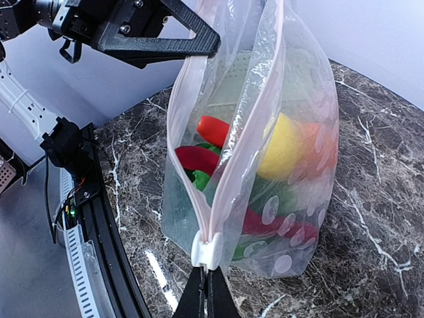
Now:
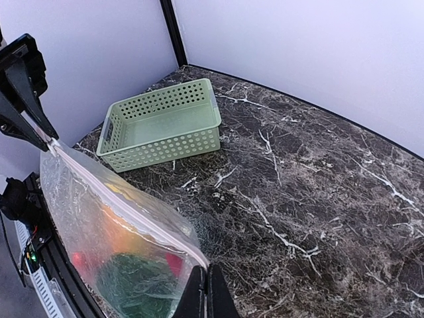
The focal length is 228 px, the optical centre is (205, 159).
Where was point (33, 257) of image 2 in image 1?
[72, 212]
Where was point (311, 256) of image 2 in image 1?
[402, 271]
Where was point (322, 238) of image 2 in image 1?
[415, 252]
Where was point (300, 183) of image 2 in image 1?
[399, 183]
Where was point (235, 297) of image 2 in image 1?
[312, 307]
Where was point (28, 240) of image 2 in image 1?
[71, 192]
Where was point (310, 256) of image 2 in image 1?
[401, 270]
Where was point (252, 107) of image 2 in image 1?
[350, 92]
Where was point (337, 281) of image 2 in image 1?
[421, 306]
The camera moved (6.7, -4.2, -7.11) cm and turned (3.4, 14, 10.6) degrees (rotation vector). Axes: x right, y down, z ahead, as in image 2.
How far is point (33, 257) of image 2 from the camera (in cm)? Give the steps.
Match in image 1: (72, 212)
Lens distortion: too large to triangulate
Depth ~ 41.6 cm
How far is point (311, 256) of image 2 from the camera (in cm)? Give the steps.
Match in image 1: (402, 271)
Lens distortion: too large to triangulate
Depth ~ 34.0 cm
